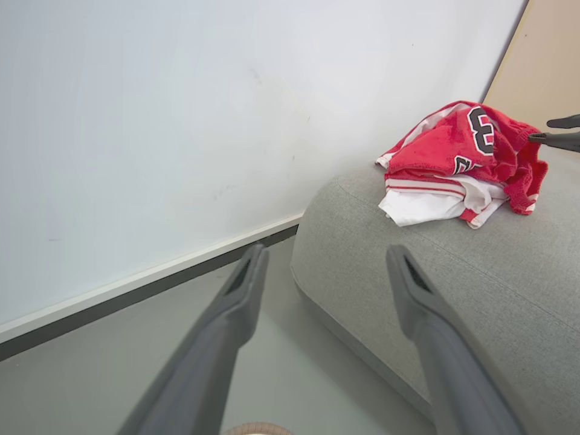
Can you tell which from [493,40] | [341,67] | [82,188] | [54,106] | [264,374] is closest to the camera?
[54,106]

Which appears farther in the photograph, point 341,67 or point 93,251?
point 341,67

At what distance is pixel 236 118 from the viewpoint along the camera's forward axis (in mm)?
583

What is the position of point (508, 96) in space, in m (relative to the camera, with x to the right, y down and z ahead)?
(1.022, -0.573, 1.290)

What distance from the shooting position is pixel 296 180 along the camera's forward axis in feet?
2.618

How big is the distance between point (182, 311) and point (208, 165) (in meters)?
0.305

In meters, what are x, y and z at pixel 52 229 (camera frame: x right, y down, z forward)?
(-0.352, 0.018, 0.463)

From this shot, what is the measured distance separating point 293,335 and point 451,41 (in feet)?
3.567

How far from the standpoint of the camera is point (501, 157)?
408mm

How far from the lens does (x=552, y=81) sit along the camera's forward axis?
1118 mm

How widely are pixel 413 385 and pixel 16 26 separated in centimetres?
68.6

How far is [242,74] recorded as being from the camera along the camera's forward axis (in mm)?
547

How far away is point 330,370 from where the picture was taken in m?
0.556

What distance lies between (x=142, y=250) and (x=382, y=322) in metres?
0.458

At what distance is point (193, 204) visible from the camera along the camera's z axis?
0.615m

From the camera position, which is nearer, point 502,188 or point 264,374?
point 502,188

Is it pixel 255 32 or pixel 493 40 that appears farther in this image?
pixel 493 40

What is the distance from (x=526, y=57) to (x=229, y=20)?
1.382 m

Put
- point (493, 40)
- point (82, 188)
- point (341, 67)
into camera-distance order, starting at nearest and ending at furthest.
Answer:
point (82, 188) < point (341, 67) < point (493, 40)

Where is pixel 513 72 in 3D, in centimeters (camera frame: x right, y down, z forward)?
(101.8, -66.8, 125.0)

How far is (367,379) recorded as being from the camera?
545mm

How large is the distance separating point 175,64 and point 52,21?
15.0cm

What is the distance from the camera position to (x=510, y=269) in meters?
0.342
